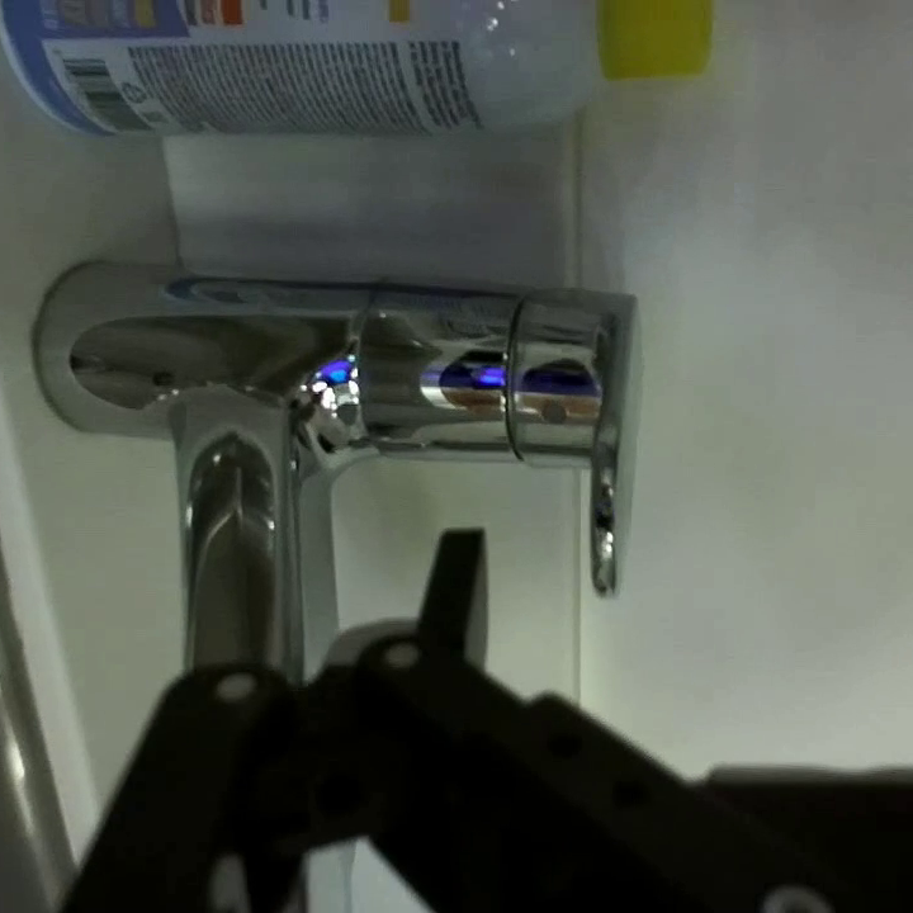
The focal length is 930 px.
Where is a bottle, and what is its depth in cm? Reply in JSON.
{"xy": [298, 77], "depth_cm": 25.7}
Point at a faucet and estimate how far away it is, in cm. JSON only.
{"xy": [425, 375], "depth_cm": 27.1}
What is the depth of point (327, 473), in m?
0.279
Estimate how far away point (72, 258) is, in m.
0.303
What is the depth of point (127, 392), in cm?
28.9
